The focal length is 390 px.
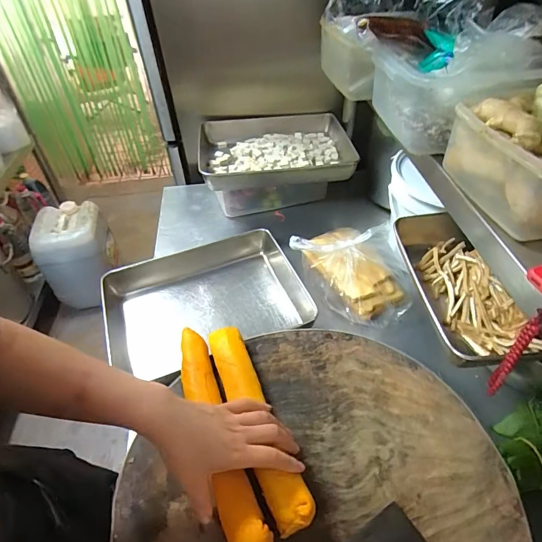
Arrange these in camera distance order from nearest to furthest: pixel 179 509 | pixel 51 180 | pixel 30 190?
pixel 179 509 → pixel 30 190 → pixel 51 180

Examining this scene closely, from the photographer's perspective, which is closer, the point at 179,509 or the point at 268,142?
the point at 179,509

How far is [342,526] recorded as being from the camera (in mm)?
438

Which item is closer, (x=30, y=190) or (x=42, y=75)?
(x=30, y=190)

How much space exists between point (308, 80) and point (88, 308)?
1225 mm

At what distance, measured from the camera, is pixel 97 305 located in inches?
64.26

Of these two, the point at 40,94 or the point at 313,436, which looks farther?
the point at 40,94

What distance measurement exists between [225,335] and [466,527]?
36.9 cm

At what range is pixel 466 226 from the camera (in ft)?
2.39

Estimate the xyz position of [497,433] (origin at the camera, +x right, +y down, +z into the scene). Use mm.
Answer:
(333, 238, 578)

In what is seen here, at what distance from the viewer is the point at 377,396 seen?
544mm

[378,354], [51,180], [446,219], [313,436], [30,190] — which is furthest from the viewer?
[51,180]

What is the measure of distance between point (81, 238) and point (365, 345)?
1196mm

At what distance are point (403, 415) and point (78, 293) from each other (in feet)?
4.66

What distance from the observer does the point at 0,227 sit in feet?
4.80

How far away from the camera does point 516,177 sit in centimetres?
42.6

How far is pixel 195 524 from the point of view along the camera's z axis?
17.53 inches

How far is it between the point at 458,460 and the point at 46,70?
2.73 metres

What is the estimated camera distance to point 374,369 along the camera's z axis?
0.57 m

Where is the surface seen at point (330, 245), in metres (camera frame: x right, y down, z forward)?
(0.110, -0.048, 0.723)

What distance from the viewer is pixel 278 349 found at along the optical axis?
599mm

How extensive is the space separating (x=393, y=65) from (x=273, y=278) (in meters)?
0.44

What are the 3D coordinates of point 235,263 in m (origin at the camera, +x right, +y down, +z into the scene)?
(-0.075, -0.016, 0.825)
